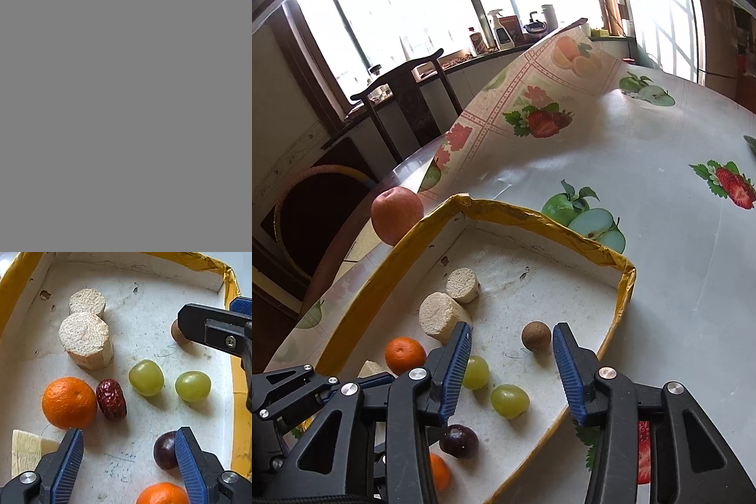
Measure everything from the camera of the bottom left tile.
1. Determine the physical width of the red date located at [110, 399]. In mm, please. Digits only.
18
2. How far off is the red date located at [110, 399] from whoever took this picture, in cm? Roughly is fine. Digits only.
15
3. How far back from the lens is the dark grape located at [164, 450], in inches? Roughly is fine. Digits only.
6
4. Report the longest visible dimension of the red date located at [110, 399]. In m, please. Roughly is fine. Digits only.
0.03
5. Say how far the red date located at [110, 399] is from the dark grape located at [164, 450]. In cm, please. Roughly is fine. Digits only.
5
